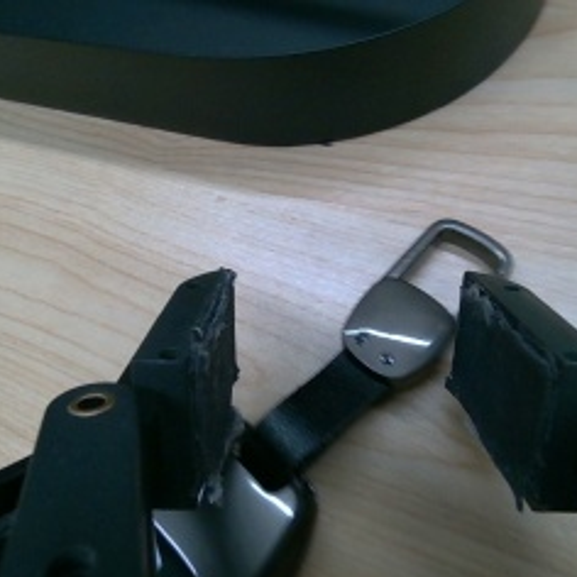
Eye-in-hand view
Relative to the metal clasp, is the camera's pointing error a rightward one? No.
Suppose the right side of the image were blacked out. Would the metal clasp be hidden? Yes.
